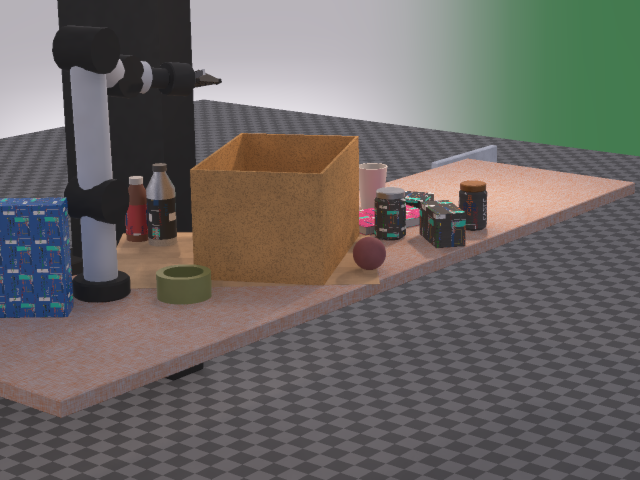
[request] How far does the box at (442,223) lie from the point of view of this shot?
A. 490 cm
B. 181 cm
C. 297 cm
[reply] C
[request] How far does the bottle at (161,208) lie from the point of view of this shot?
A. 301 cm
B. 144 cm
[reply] A
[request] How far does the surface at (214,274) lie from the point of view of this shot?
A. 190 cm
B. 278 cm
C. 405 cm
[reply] B
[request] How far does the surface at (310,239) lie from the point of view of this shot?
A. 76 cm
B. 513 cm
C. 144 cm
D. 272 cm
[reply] D
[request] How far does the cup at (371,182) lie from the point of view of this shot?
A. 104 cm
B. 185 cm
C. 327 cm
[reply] C
